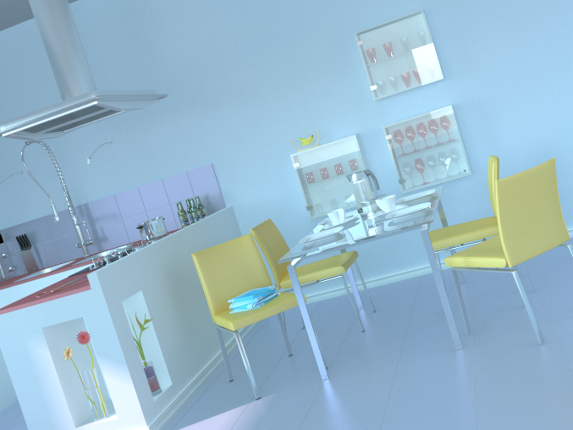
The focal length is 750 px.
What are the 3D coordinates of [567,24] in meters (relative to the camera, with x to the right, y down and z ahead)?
(1.72, -1.16, 4.54)

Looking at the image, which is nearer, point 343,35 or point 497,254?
point 497,254

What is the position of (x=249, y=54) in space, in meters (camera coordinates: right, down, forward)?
(-0.25, -1.08, 5.04)

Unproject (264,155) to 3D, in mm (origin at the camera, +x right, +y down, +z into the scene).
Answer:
(-150, -409, 5127)

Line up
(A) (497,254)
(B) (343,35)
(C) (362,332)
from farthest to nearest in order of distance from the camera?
(B) (343,35)
(C) (362,332)
(A) (497,254)

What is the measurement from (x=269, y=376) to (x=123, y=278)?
890 millimetres

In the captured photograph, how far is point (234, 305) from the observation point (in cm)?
372

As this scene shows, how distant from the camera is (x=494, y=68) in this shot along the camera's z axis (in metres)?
4.68

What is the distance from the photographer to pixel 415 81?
4652 mm

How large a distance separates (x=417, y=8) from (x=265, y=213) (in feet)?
5.56

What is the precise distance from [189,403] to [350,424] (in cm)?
118

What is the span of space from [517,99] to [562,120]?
302 mm

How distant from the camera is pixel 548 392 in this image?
2.61 m

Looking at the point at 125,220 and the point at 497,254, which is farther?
the point at 125,220

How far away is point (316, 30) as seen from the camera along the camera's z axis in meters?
4.90

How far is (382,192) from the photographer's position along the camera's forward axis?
196 inches

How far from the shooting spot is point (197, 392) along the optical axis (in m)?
3.94

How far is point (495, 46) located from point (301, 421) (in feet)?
9.09

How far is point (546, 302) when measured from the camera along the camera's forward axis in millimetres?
3592

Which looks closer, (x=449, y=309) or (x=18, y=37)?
(x=449, y=309)

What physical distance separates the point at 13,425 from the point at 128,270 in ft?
4.99

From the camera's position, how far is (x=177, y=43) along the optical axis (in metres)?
5.14

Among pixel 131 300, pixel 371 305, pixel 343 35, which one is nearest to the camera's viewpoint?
pixel 131 300
